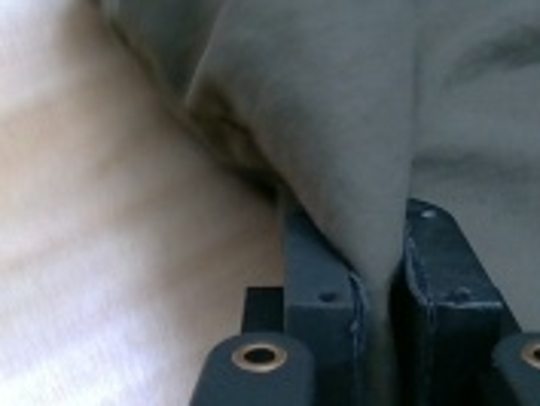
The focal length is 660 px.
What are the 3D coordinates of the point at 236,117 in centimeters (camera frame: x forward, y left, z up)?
(11.1, 0.5, 1.4)

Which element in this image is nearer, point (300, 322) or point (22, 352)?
point (300, 322)

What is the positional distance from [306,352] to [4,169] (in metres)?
0.093

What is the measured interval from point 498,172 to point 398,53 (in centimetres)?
4.2

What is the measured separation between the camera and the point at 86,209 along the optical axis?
14.1 cm

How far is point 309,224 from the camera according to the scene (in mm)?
100

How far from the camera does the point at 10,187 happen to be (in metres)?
0.139

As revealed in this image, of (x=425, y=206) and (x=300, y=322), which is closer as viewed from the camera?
(x=300, y=322)

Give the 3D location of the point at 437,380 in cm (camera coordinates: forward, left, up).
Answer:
(7.7, -2.0, -2.1)

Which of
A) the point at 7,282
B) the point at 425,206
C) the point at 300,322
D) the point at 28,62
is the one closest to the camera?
the point at 300,322

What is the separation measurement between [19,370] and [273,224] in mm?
57

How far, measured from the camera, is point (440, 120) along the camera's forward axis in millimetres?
131

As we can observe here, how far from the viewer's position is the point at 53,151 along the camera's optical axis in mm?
145

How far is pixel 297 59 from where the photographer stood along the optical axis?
9.7cm

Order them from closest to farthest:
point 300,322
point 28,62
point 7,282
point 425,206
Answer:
point 300,322, point 425,206, point 7,282, point 28,62

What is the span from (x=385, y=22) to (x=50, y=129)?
7.9cm

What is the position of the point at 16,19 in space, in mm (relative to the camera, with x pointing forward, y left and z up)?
(159, 59, 43)

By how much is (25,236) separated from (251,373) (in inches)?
3.18

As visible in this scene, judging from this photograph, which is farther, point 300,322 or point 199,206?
point 199,206

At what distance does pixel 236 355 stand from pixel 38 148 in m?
0.090

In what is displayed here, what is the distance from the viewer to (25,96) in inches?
5.92

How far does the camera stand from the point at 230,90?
10.4cm

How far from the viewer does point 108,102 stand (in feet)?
0.507
